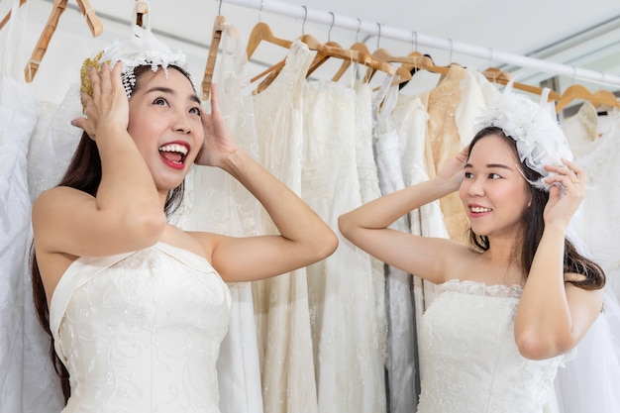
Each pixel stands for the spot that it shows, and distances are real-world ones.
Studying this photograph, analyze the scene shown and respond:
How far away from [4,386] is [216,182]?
681mm

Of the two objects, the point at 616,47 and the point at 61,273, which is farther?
the point at 616,47

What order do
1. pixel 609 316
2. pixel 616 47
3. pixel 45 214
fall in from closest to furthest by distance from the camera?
1. pixel 45 214
2. pixel 609 316
3. pixel 616 47

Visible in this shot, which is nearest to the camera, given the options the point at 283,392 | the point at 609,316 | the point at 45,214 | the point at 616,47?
the point at 45,214

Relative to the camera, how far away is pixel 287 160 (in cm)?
177

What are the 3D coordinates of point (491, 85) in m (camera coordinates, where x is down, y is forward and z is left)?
(-0.38, 2.08, -0.57)

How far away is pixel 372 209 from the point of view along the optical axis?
177cm

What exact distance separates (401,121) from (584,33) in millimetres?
1322

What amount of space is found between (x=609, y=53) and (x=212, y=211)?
2.10m

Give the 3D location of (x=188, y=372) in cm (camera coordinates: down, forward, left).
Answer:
(33, 132, 24)

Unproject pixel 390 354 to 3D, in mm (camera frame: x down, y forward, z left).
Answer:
(407, 1812, -223)

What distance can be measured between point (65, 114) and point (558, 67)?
64.3 inches

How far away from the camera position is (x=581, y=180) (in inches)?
60.8

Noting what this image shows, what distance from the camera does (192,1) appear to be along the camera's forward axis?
2666 millimetres

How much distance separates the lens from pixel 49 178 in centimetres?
162

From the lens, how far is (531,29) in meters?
2.95

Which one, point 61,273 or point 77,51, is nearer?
point 61,273

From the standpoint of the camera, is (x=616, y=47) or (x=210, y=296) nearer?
(x=210, y=296)

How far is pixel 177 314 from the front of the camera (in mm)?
1313

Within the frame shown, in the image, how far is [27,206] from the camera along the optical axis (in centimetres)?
150

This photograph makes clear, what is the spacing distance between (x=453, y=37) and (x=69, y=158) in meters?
2.06

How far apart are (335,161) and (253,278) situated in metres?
0.43

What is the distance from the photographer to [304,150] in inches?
73.3
